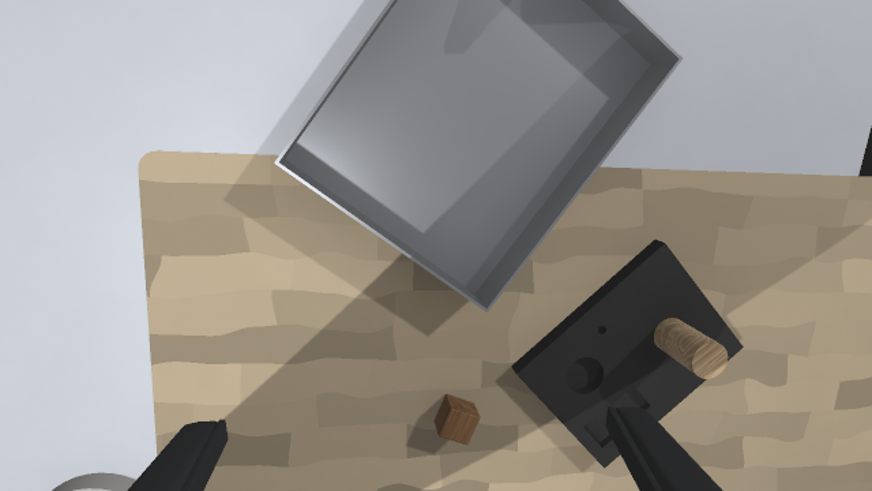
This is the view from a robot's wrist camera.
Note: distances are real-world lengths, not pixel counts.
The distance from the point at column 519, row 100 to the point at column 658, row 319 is 19.2 cm.
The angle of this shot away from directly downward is 15°.
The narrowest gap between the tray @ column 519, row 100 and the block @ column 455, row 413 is 7.8 cm.
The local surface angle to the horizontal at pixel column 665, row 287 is 0°.
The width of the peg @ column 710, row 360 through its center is 2.6 cm.
